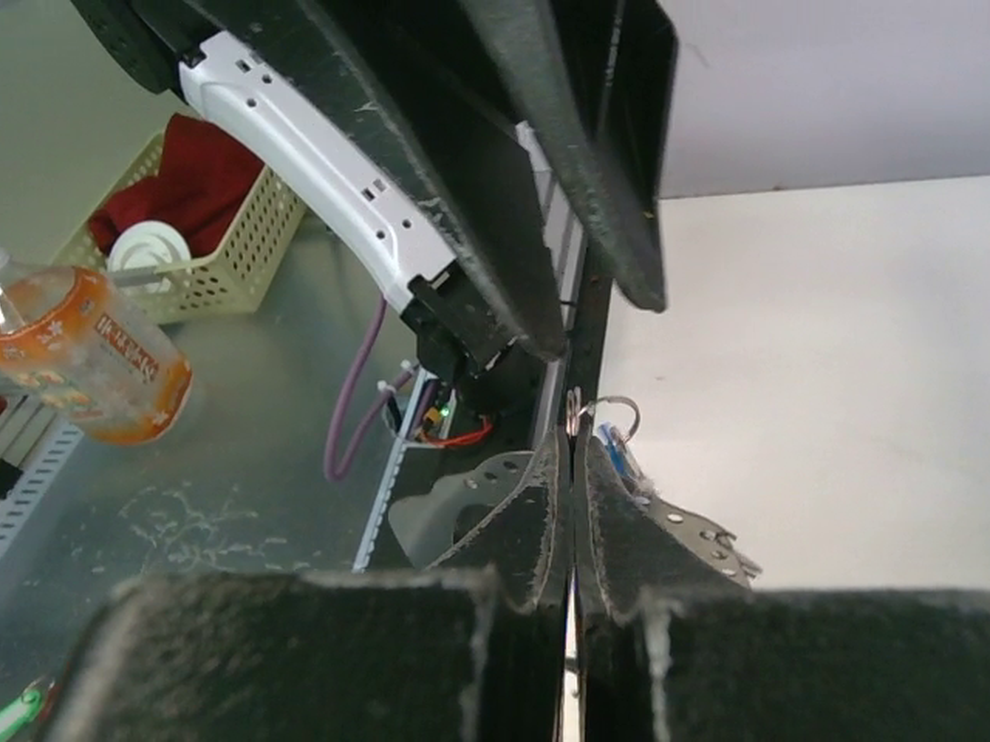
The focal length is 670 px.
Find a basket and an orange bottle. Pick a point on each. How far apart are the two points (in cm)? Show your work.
Basket: at (220, 282), depth: about 65.8 cm
Orange bottle: at (79, 347), depth: about 51.8 cm
Gap across the image: about 7.8 cm
Depth gap = 65.8 - 51.8 = 14.0 cm
Distance = sqrt(gap across the image^2 + depth gap^2) = sqrt(7.8^2 + 14.0^2) = 16.0 cm
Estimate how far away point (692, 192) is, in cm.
74.2
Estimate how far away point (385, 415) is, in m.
0.57
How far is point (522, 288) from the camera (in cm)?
15.4
